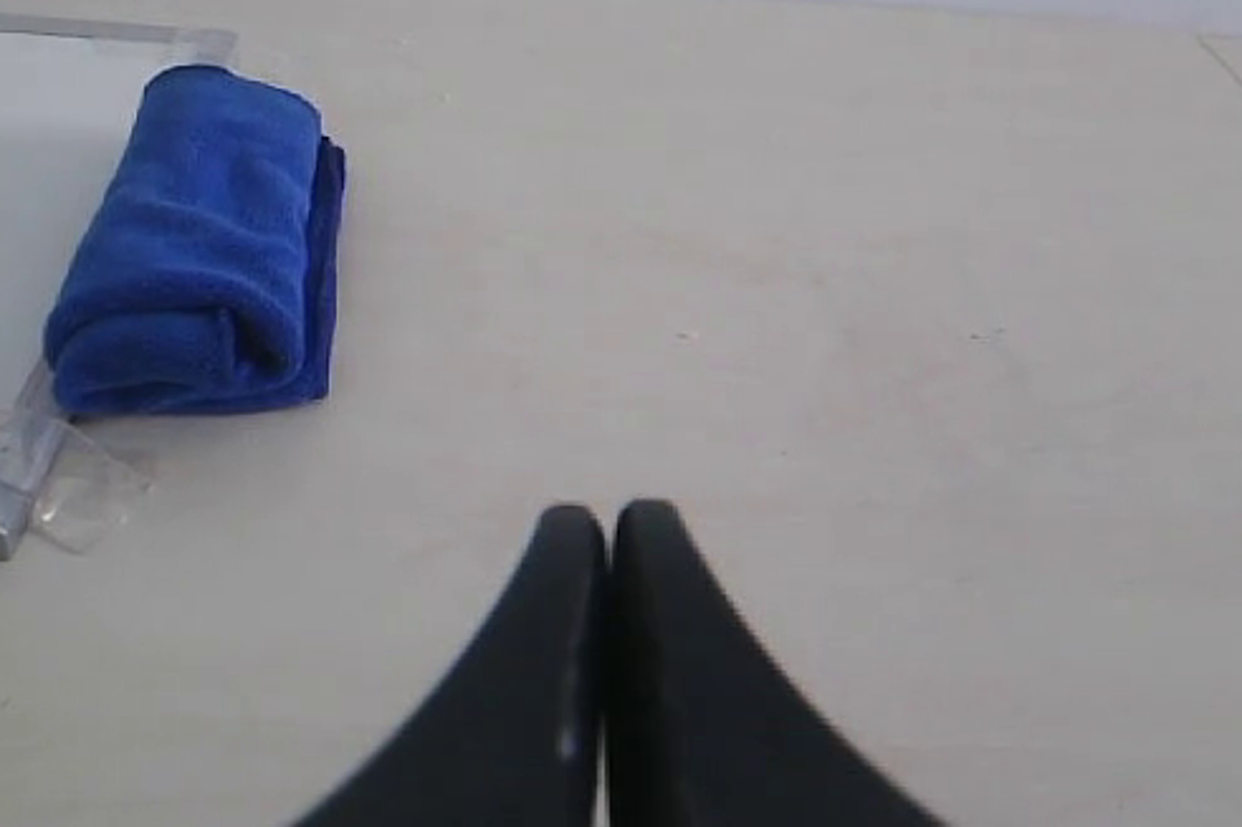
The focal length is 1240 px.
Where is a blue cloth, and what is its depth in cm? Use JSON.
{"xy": [201, 287], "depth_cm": 36.1}
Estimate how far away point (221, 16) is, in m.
0.60
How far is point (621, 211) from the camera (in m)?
0.49
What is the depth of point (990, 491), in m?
0.38
